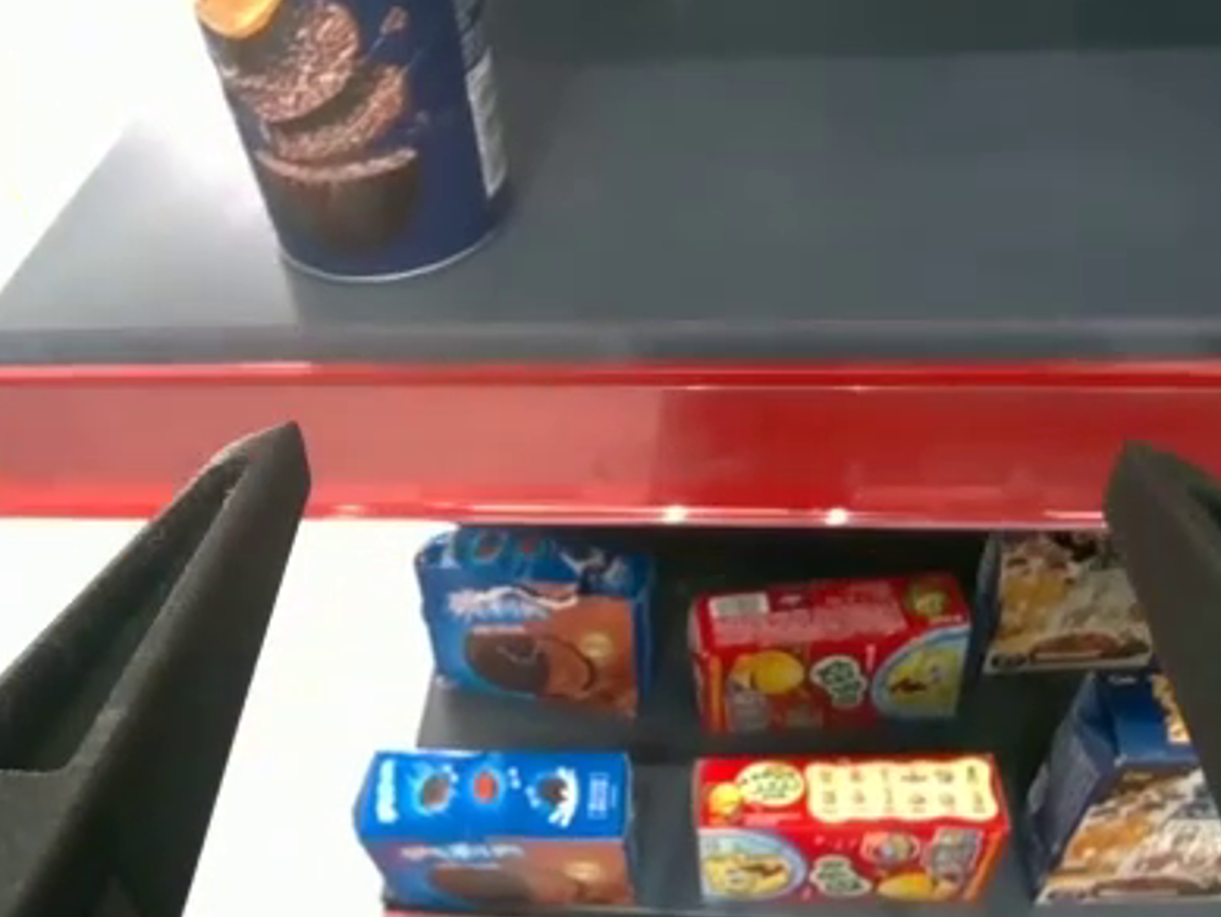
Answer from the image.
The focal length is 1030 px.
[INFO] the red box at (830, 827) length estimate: 14.2 centimetres
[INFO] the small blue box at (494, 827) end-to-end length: 12.9 centimetres
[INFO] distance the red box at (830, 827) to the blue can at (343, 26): 39.2 centimetres
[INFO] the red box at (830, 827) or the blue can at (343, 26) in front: the blue can
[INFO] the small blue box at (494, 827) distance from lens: 48.1 centimetres
